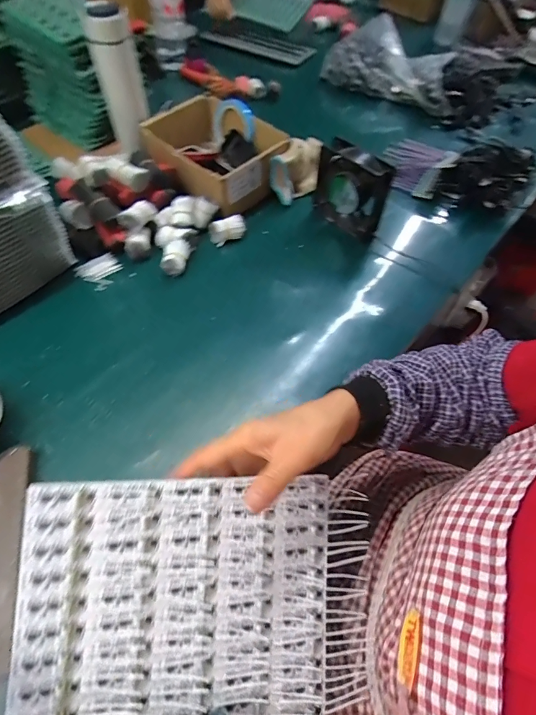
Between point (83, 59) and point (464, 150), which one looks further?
point (464, 150)

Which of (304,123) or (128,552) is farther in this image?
(304,123)

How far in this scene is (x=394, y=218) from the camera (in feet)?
2.121

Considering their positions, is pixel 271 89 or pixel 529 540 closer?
pixel 529 540

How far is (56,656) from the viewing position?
0.256m

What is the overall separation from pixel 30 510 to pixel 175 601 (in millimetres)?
124

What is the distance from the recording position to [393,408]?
0.329 meters

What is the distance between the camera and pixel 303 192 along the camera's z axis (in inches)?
26.23

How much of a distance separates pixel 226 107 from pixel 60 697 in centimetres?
79.3

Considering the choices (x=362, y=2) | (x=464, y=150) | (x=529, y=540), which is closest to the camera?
(x=529, y=540)

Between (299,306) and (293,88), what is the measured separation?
676 mm

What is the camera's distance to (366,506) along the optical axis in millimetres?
455

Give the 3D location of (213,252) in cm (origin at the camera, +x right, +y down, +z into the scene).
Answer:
(-8.8, -16.9, 60.6)

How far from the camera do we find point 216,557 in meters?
0.296

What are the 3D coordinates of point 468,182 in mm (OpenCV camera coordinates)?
(336, -293, 629)

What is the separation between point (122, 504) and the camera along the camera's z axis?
0.277m

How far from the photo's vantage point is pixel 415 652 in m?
0.232

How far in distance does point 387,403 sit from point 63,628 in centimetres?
29.7

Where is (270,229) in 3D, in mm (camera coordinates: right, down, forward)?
(5, -216, 632)

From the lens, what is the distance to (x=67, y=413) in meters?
0.454

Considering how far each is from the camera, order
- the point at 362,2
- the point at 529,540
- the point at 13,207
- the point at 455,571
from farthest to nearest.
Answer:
1. the point at 362,2
2. the point at 13,207
3. the point at 455,571
4. the point at 529,540

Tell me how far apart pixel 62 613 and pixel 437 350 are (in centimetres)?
39.5

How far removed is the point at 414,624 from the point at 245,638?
0.133m
